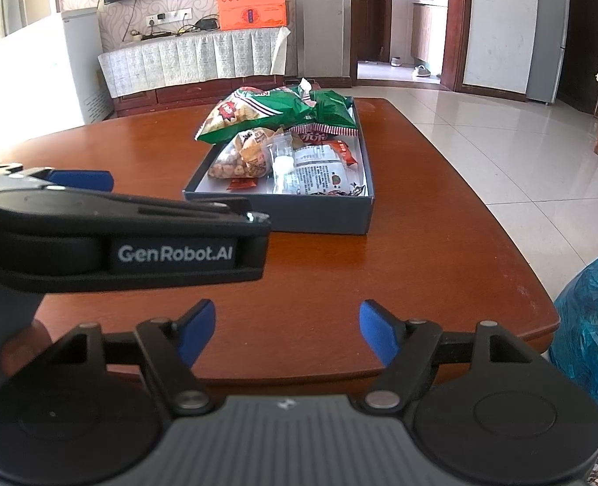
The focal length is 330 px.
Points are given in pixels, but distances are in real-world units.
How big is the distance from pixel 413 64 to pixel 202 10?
2493 millimetres

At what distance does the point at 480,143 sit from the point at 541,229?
743mm

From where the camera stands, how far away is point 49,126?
158.1 centimetres

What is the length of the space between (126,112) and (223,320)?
220.3 cm

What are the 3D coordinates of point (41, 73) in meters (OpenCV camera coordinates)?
(-1.614, -1.038, 1.328)

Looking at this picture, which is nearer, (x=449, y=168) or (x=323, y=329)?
(x=323, y=329)

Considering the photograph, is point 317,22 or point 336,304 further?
point 317,22

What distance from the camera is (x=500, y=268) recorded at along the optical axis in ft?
0.83

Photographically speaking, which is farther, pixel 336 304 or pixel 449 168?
pixel 449 168

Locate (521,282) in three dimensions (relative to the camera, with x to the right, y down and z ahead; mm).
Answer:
(199, 38, 239)

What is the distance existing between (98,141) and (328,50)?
205.8cm

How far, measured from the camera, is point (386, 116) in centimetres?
52.9

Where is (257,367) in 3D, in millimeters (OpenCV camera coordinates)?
(-26, 81, 197)

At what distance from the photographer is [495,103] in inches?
85.19

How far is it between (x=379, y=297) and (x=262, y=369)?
101mm

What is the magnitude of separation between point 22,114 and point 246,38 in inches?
64.09

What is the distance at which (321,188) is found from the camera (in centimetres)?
31.2

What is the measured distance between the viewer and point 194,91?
6.044 feet

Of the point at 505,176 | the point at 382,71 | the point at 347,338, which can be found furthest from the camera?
the point at 382,71

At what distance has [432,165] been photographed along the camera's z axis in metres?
0.39

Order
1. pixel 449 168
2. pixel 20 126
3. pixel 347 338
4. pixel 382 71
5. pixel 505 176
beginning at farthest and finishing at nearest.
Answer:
pixel 382 71 > pixel 20 126 > pixel 505 176 > pixel 449 168 > pixel 347 338

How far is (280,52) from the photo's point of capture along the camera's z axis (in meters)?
1.70

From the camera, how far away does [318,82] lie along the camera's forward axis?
220.5 cm
